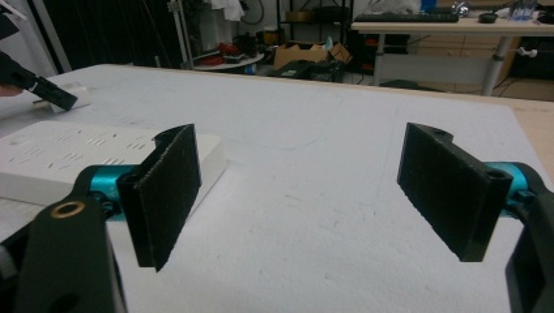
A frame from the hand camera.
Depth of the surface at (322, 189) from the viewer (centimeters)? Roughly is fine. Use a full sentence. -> Relative to the camera, the surface at (322, 189) sits at a depth of 23 centimeters.
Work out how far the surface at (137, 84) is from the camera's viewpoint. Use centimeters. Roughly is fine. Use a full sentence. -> In this image, the depth of the surface at (137, 84) is roughly 51 centimeters.
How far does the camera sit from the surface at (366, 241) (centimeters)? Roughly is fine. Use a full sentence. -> The surface at (366, 241) has a depth from the camera of 18 centimeters.
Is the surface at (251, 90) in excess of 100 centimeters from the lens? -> No
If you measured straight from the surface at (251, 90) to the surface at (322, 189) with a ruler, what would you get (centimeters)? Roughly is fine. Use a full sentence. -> The vector from the surface at (251, 90) to the surface at (322, 189) has a length of 26 centimeters.
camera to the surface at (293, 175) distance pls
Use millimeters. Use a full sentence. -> The surface at (293, 175) lies at roughly 245 millimeters from the camera.
